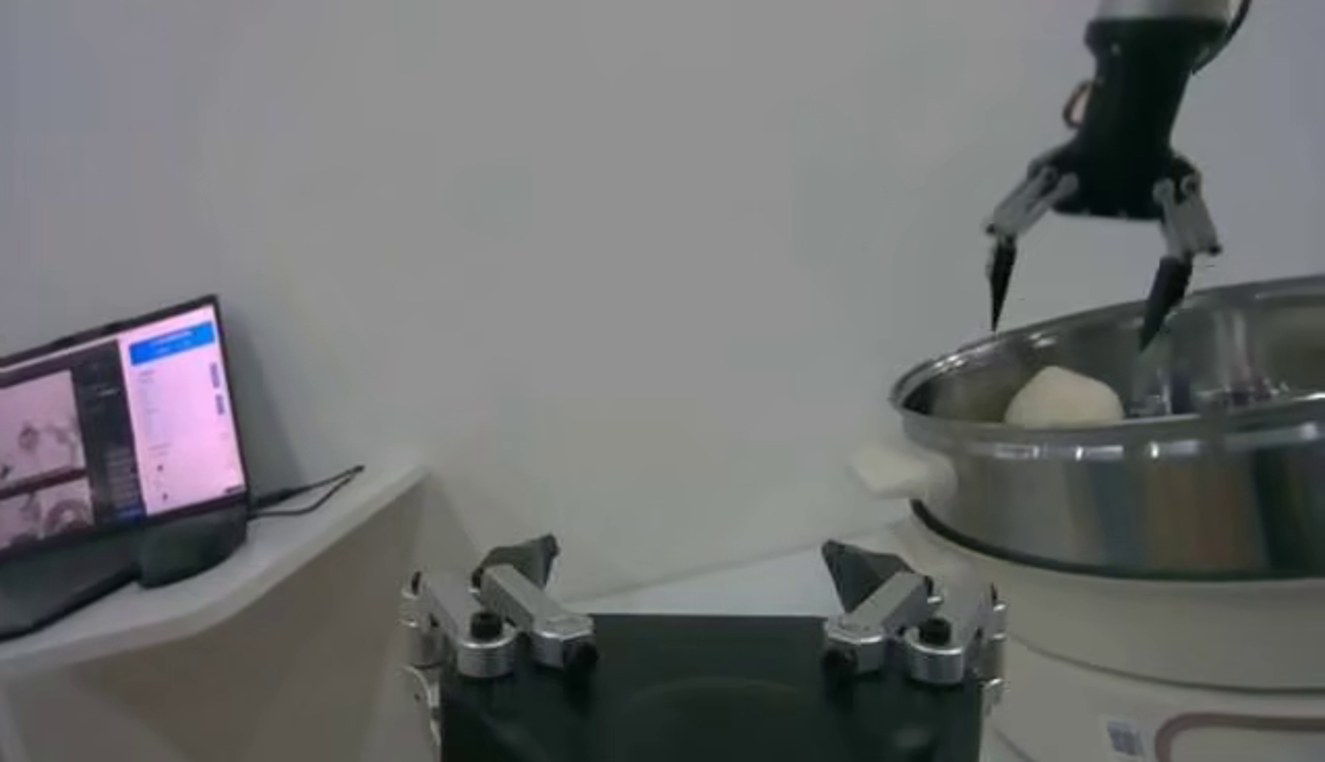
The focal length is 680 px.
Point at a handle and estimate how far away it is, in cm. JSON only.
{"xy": [903, 473], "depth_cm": 36.0}
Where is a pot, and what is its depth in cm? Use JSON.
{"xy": [1174, 493], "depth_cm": 27.6}
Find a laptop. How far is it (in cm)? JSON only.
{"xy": [121, 456], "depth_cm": 78.6}
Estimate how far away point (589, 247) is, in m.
0.740
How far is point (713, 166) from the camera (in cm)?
71.1
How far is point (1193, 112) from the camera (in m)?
0.648
